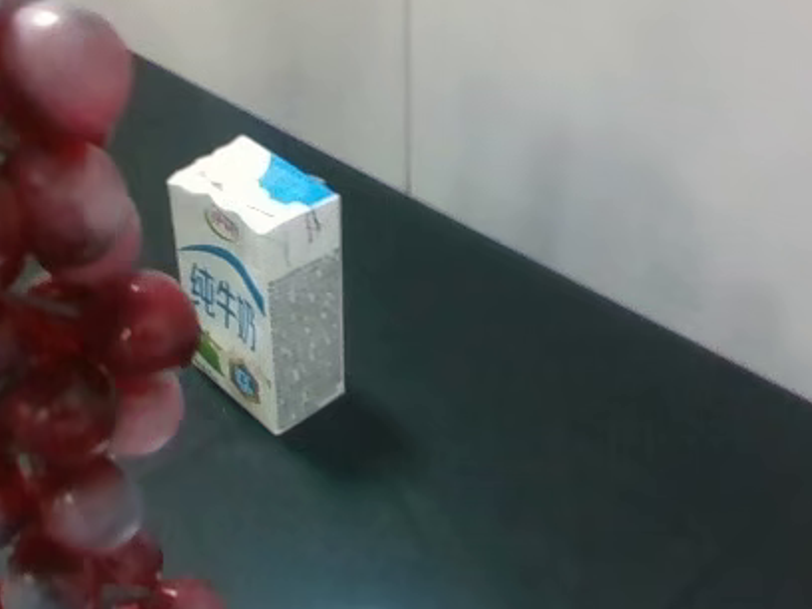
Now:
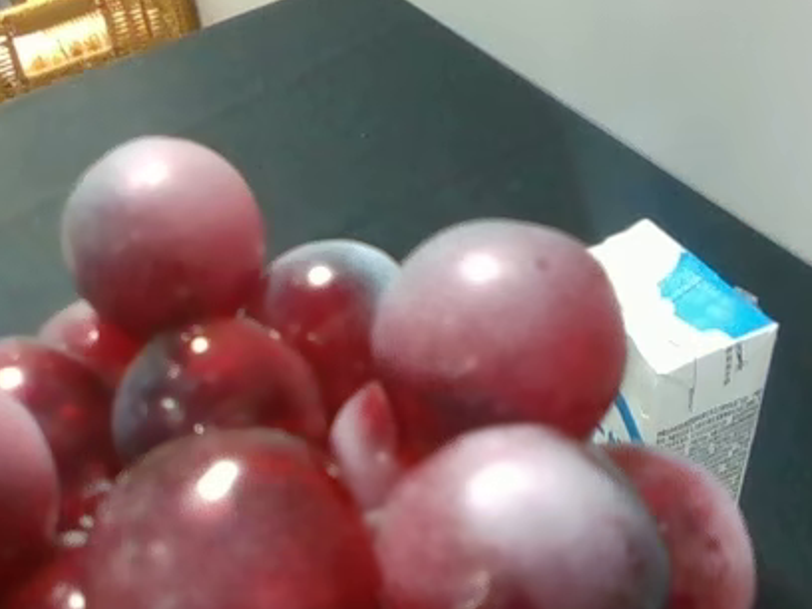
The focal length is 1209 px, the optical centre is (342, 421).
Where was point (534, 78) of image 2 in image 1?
[164, 62]
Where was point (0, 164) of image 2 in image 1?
out of view
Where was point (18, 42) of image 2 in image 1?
out of view
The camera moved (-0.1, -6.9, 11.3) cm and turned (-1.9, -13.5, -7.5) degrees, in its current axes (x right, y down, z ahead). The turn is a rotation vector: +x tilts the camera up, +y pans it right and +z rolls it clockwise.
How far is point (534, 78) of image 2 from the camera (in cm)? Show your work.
Match in image 1: (164, 62)
Lens distortion: small
Corrected for the turn = (164, 62) rotated by (1.9, 13.5, 7.5) degrees = (501, 17)
Shift in y = 17 − 78 = -61 px
Pixels from centre = 17 − 421 = -404 px
Depth = (focal length × move down − pixels from centre × move ahead) / shift = (1209 × (-6.9) − (-404) × 11.3) / (-61) = (-8342.1 − (-4565.2)) / (-61) = -3776.9 / (-61) = 61.9 cm
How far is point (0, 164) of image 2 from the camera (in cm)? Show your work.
Match in image 1: out of view, so can't triangulate
Depth by eye ≈ 60.0 cm
